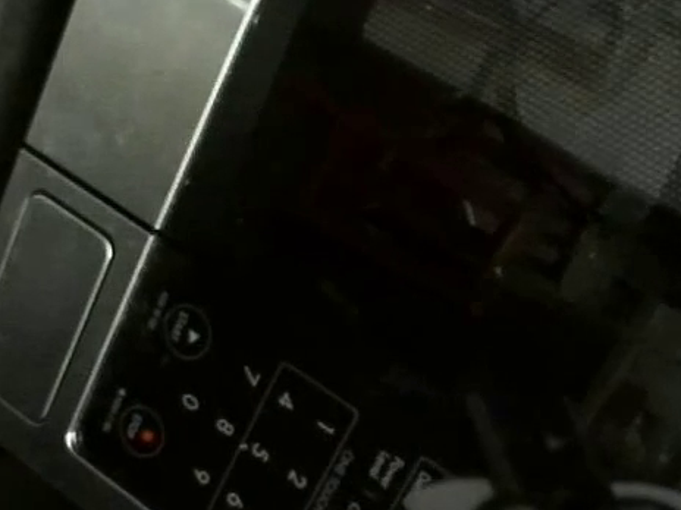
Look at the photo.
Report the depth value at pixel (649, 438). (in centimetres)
The camera is 27.1 cm from pixel (649, 438).
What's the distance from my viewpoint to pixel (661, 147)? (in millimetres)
Estimated at 270 mm.
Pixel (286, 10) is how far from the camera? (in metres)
That's 0.311 m.
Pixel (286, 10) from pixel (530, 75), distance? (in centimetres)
7.3 cm or so.
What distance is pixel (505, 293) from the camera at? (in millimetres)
I'd say 288 mm.
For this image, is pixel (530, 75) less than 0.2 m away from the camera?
No
